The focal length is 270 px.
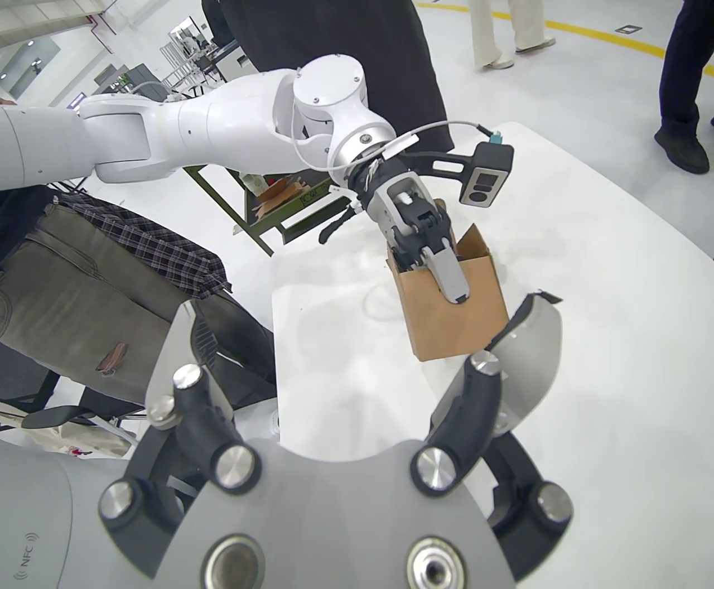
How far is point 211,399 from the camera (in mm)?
74

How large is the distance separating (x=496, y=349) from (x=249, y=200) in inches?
49.76

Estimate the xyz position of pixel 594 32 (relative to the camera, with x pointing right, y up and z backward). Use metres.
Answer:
(1.615, 1.628, -1.460)

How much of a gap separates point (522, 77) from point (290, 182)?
159.9cm

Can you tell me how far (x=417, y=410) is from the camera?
33.4 centimetres

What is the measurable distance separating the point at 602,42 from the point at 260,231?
2340mm

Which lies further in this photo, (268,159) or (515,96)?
(515,96)

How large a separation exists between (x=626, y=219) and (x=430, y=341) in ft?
1.143

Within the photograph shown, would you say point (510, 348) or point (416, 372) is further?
point (416, 372)

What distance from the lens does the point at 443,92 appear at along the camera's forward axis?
1.738 meters

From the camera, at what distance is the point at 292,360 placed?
1.526 feet

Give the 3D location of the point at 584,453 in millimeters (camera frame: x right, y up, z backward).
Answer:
(237, -171, -239)

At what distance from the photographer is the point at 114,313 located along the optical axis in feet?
1.709

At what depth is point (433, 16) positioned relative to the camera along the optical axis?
98.68 inches

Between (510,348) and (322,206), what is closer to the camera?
(510,348)

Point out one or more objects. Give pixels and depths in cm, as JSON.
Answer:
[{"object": "green rack", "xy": [302, 207], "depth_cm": 103.5}]

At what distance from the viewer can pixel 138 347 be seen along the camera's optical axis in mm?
565

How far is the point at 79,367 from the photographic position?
49.3cm
